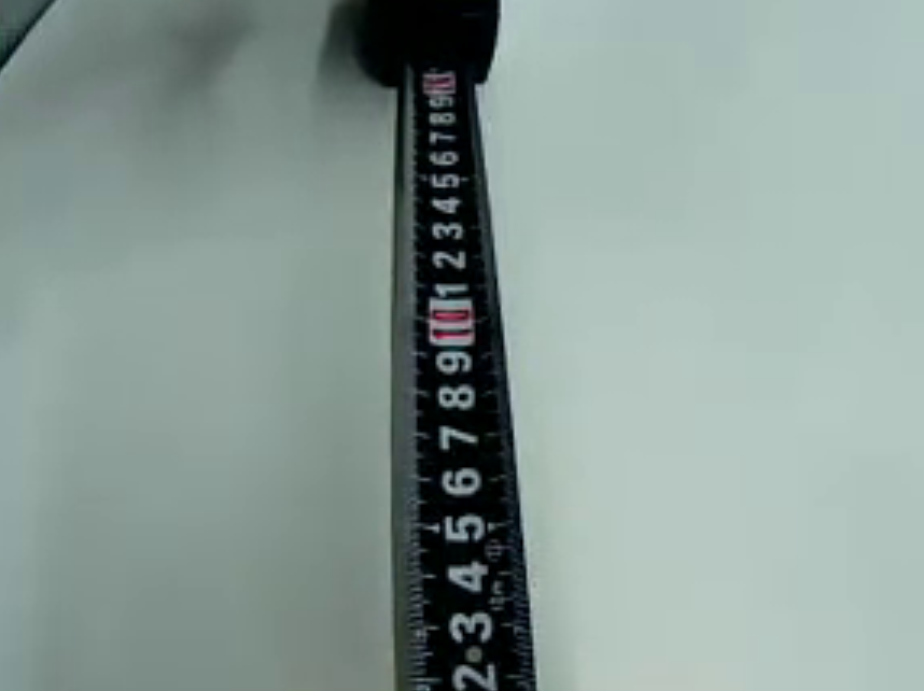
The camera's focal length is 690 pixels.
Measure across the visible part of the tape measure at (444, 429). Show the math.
True size ≈ 2.4 cm
Edge pixels: (397, 434), (510, 424)
Size in the image = √((510 − 397)² + (434 − 424)²) = 113 px
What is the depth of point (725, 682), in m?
0.131
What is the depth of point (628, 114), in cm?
21.1
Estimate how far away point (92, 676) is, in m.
0.133
